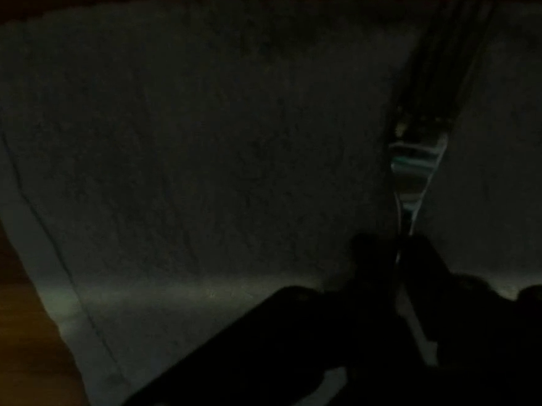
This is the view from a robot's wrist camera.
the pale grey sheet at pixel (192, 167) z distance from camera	16 centimetres
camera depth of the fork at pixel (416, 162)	15 centimetres
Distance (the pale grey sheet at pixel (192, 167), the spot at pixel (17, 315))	10 centimetres
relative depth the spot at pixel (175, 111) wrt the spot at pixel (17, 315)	-3 centimetres
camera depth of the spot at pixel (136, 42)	15 centimetres
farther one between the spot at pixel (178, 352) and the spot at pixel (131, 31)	The spot at pixel (178, 352)
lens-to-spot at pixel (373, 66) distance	15 centimetres
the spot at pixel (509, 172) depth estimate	16 centimetres
